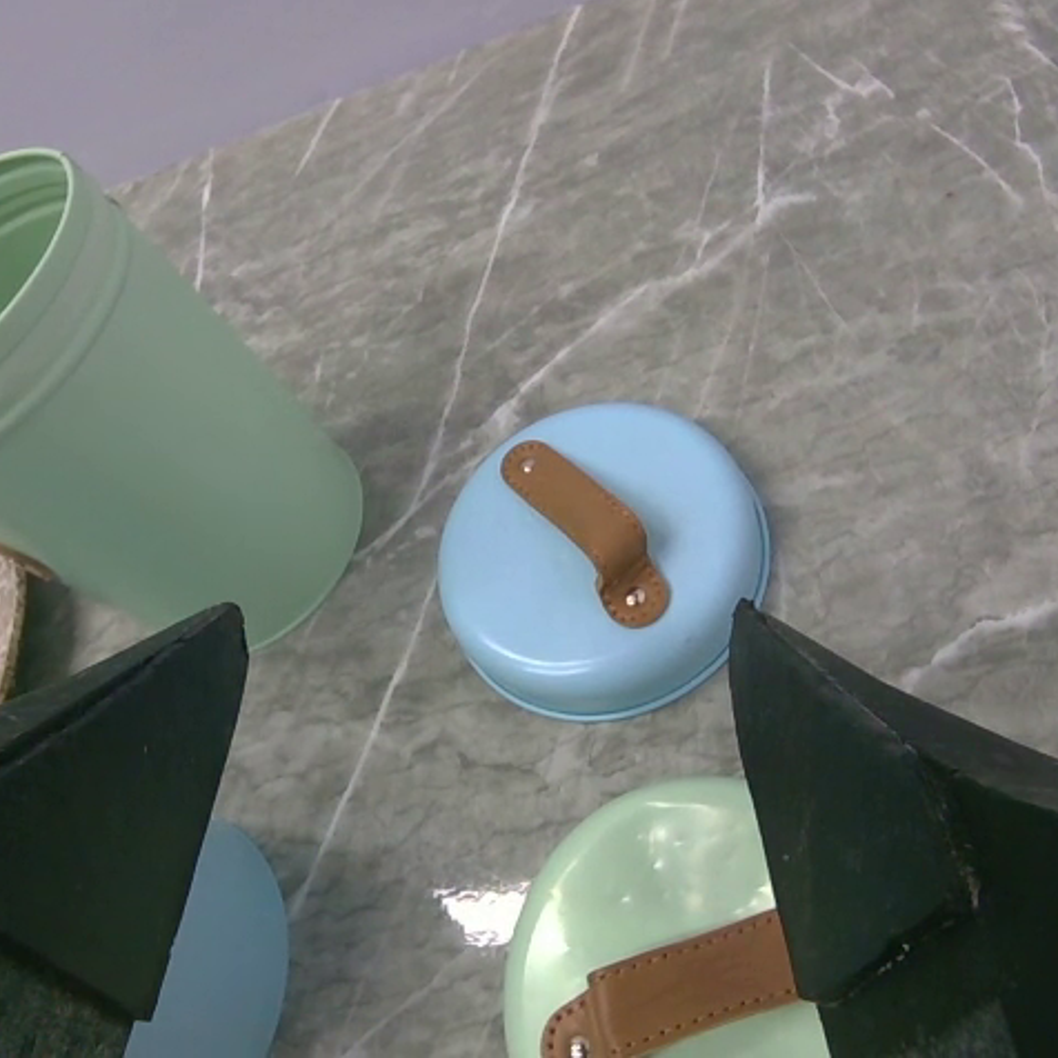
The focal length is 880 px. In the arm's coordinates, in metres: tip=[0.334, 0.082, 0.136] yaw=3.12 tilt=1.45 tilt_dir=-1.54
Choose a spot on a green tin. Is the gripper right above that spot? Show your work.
Green tin: pixel (54, 416)
Where the gripper would land: (653, 787)
Error right in the image ≈ -0.128 m
Error up in the image ≈ 0.083 m
Image right, in the arm's axes = (cos(yaw), sin(yaw)) = (cos(3.12), sin(3.12)) = (-1.000, 0.022)
Image up, in the arm's axes = (-sin(yaw), cos(yaw)) = (-0.022, -1.000)
Move = error right * image right + error up * image up = -0.128 * (-1.000, 0.022) + 0.083 * (-0.022, -1.000) = (0.126, -0.086) m
New position = tip + move = (0.334, 0.082) + (0.126, -0.086) = (0.460, -0.004) m
Length of the move = sqrt(0.126^2 + (-0.086)^2) = 0.153 m
Lined up (within 0.02 m)? 0.153 >= 0.02, so no
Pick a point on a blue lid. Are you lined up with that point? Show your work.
Blue lid: pixel (607, 559)
Where the gripper would land: (653, 787)
Error right in the image ≈ -0.003 m
Error up in the image ≈ 0.061 m
Image right, in the arm's axes = (cos(yaw), sin(yaw)) = (cos(3.12), sin(3.12)) = (-1.000, 0.022)
Image up, in the arm's axes = (-sin(yaw), cos(yaw)) = (-0.022, -1.000)
Move = error right * image right + error up * image up = -0.003 * (-1.000, 0.022) + 0.061 * (-0.022, -1.000) = (0.002, -0.061) m
New position = tip + move = (0.334, 0.082) + (0.002, -0.061) = (0.336, 0.021) m
Length of the move = sqrt(0.002^2 + (-0.061)^2) = 0.061 m
Lined up (within 0.02 m)? 0.061 >= 0.02, so no
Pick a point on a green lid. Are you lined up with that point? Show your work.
Green lid: pixel (674, 950)
Where the gripper would land: (653, 787)
Error right in the image ≈ 0.006 m
Error up in the image ≈ -0.041 m
Image right, in the arm's axes = (cos(yaw), sin(yaw)) = (cos(3.12), sin(3.12)) = (-1.000, 0.022)
Image up, in the arm's axes = (-sin(yaw), cos(yaw)) = (-0.022, -1.000)
Move = error right * image right + error up * image up = 0.006 * (-1.000, 0.022) + (-0.041) * (-0.022, -1.000) = (-0.005, 0.041) m
New position = tip + move = (0.334, 0.082) + (-0.005, 0.041) = (0.329, 0.123) m
Length of the move = sqrt((-0.005)^2 + 0.041^2) = 0.041 m
Lined up (within 0.02 m)? 0.041 >= 0.02, so no
